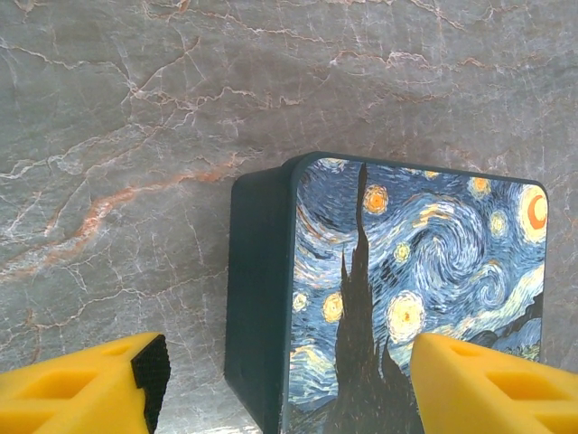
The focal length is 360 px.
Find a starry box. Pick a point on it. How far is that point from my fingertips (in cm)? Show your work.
Where the fingertips would meet: at (289, 349), depth ~ 9.4 cm
Starry box: at (358, 255), depth ~ 14.4 cm
Forward = object depth - fingertip depth = 14.4 - 9.4 = 5.0 cm
Right of the fingertips ~ 2.9 cm
Down from the fingertips ~ -2.0 cm
Total distance = sqrt(forward**2 + right**2 + down**2) = sqrt(5.0**2 + 2.9**2 + (-2.0)**2) = 6.1 cm
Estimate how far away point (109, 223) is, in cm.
16.9
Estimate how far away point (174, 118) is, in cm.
18.2
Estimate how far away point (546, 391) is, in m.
0.066
